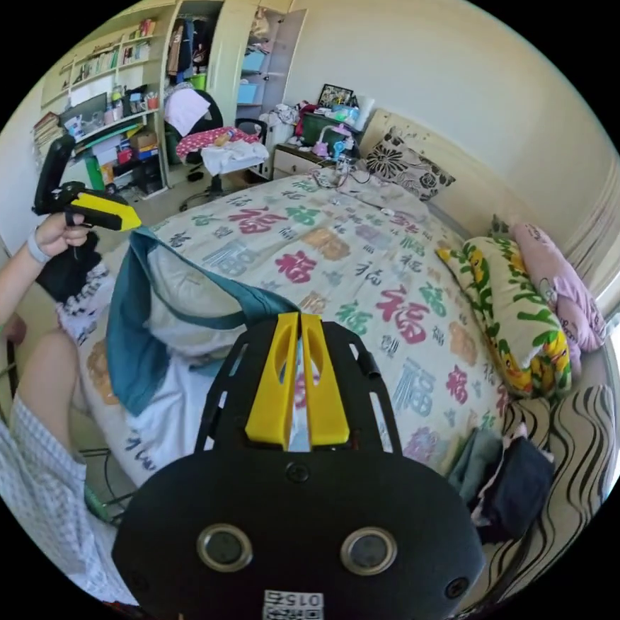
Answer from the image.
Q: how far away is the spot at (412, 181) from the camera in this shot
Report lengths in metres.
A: 1.291
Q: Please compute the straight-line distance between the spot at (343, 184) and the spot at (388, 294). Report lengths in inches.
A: 37.8
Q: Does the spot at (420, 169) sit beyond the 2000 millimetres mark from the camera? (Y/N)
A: N
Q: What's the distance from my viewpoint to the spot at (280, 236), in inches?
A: 30.8
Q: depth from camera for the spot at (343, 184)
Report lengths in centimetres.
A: 123.5
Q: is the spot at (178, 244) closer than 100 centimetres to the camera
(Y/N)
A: Y
